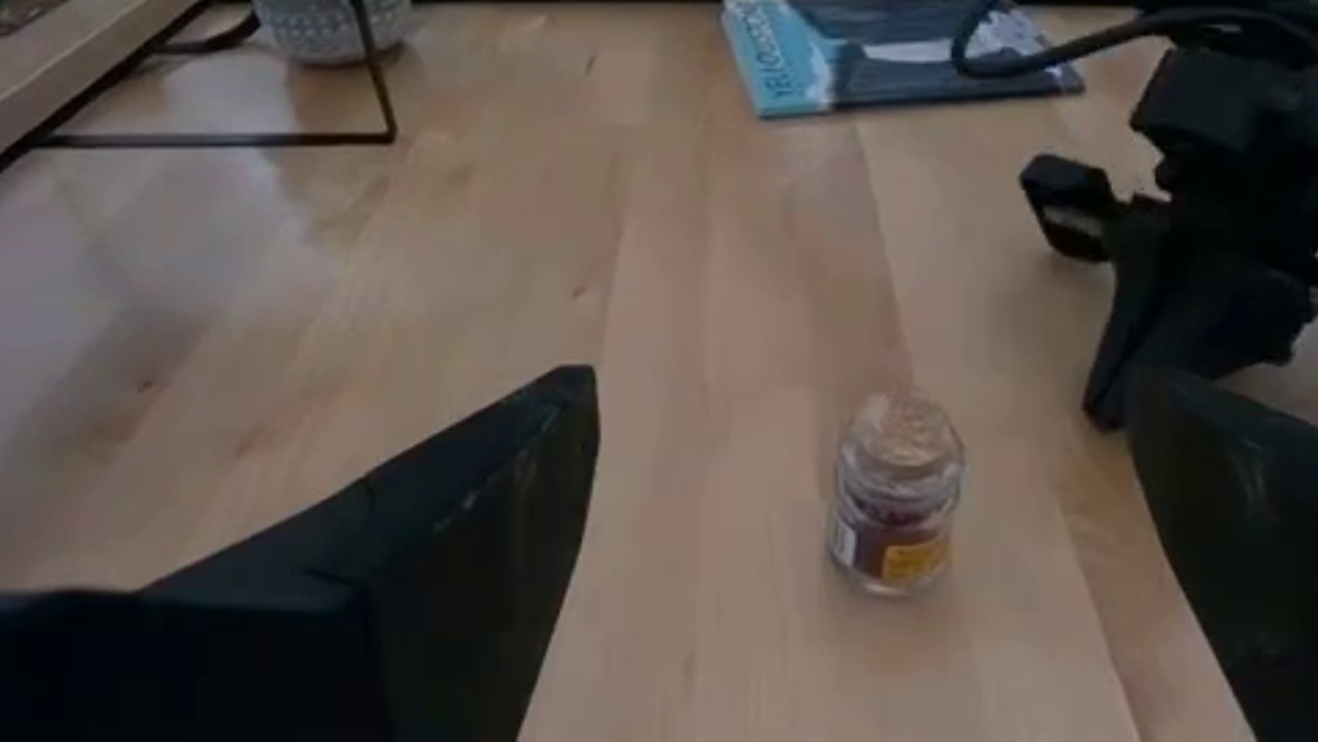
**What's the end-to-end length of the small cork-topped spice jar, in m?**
0.063

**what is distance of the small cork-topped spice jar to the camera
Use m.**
0.255

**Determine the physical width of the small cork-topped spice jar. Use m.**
0.035

